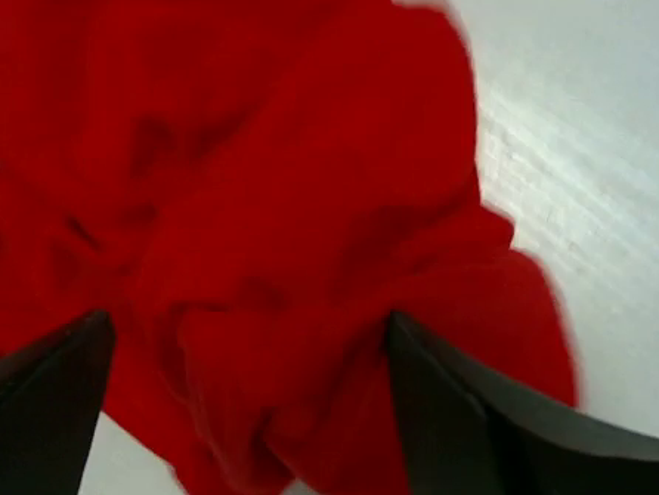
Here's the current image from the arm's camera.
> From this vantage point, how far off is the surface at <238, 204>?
20.9 cm, roughly.
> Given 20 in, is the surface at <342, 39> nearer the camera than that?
yes
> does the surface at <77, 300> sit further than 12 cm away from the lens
yes
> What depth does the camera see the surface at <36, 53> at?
Roughly 24.7 cm.
